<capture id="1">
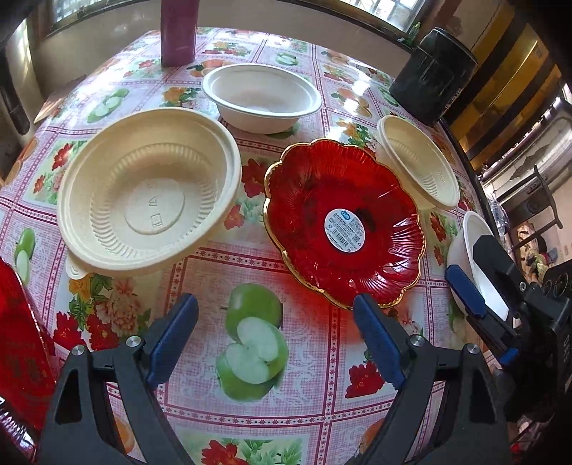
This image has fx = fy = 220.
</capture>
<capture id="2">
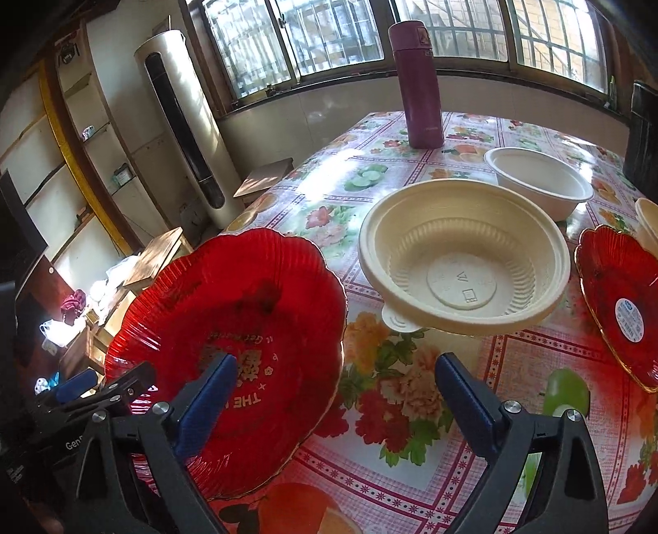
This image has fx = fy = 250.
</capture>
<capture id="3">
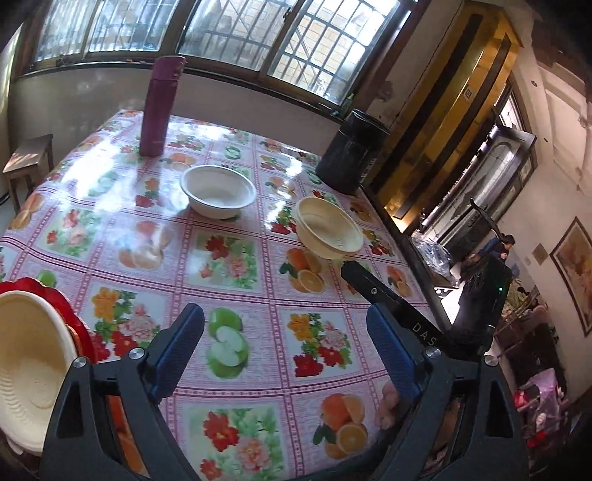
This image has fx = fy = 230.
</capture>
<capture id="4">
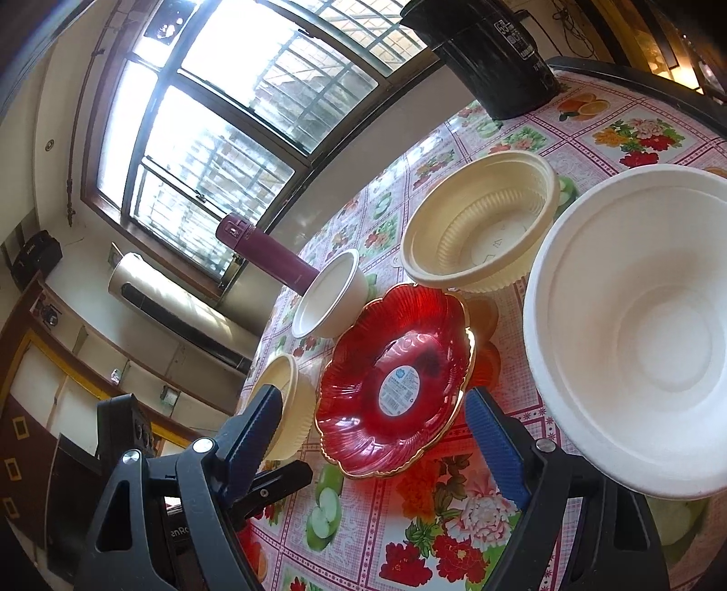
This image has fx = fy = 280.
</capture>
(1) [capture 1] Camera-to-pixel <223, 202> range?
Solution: roughly 127mm
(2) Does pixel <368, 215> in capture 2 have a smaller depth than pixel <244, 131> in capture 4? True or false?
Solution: true
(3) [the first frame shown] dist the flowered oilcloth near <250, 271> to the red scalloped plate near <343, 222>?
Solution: roughly 97mm
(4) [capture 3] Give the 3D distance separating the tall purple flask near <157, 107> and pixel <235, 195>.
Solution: roughly 254mm
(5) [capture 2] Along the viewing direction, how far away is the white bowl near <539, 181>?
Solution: roughly 213mm
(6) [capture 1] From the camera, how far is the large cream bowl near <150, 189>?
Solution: roughly 170mm
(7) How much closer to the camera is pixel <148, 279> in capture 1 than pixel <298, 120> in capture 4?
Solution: 1071mm
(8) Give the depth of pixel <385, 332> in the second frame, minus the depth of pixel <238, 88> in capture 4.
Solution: -857mm
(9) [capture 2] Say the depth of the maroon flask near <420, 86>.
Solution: roughly 284mm
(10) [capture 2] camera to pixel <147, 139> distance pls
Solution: roughly 1276mm
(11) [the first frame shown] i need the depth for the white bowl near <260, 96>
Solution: roughly 241mm
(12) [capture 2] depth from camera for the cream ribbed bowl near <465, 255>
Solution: roughly 188mm
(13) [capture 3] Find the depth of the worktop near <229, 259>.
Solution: roughly 320mm
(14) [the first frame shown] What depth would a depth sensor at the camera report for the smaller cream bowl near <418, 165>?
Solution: roughly 271mm
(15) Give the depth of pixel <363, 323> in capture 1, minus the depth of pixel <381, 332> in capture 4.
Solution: -168mm
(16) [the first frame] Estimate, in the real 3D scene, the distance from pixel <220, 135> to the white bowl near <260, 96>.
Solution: roughly 134mm
